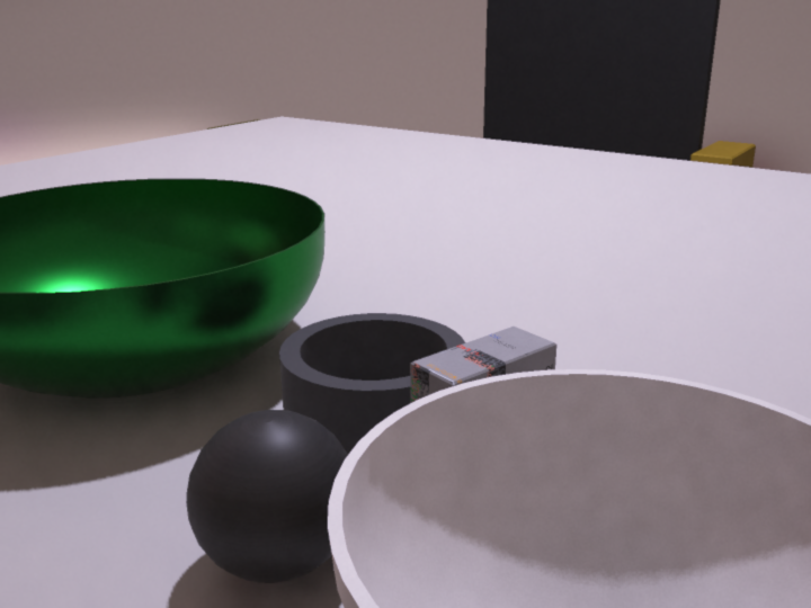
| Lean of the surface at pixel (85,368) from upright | 27 deg |
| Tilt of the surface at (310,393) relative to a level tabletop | 90 deg |
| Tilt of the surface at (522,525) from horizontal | 52 deg |
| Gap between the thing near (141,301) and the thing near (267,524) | 4 inches |
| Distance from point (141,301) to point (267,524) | 6 inches |
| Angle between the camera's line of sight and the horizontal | 21 deg |
